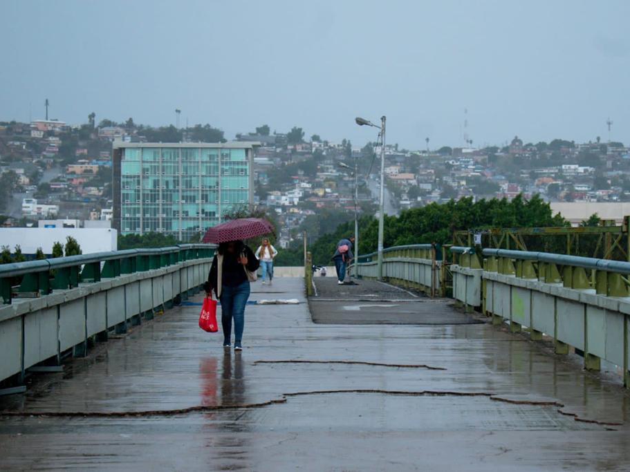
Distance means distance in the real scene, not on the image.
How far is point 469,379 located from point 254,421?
10.1 feet

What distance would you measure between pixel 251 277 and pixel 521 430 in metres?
6.51

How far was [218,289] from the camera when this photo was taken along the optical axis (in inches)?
564

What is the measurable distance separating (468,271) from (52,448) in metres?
12.2

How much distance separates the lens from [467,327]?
658 inches

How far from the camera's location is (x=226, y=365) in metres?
12.2

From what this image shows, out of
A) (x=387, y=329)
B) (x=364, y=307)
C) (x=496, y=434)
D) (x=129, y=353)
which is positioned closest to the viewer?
(x=496, y=434)

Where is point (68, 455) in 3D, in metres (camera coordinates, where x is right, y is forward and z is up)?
(-1.62, 7.41, -1.44)

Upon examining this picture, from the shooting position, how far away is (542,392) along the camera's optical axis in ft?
33.2

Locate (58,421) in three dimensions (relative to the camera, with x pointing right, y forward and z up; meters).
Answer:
(-1.97, 8.69, -1.43)

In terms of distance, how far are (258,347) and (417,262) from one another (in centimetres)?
1714

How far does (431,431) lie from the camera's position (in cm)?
825

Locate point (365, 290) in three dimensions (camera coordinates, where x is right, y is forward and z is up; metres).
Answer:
(1.37, 30.53, -1.48)

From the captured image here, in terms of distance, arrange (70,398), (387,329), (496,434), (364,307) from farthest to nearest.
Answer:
(364,307) → (387,329) → (70,398) → (496,434)

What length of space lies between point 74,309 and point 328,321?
21.1ft

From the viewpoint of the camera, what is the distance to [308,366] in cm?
1201

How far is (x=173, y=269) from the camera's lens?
67.5 ft

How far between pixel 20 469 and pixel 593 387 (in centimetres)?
557

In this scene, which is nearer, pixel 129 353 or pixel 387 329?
pixel 129 353

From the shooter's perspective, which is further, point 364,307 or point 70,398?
point 364,307

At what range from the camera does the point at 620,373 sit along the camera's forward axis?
1151 centimetres

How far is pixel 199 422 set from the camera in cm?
864

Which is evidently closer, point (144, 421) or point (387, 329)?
point (144, 421)
